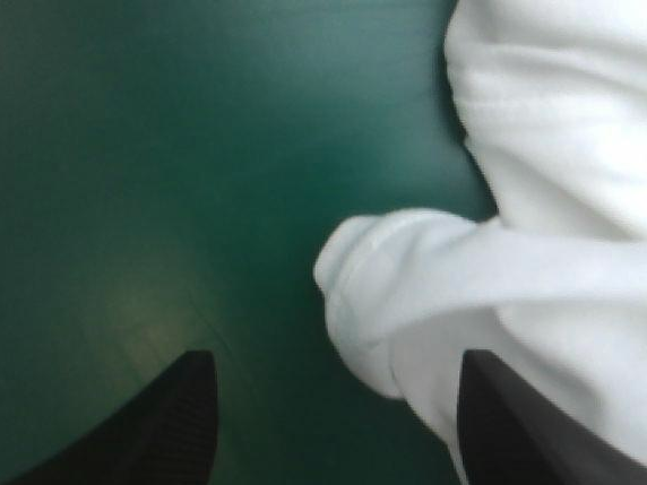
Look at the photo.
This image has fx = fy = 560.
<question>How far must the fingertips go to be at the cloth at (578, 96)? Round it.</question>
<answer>around 0.08m</answer>
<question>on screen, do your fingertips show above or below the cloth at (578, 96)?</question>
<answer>below</answer>
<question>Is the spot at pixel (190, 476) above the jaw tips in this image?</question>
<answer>no</answer>
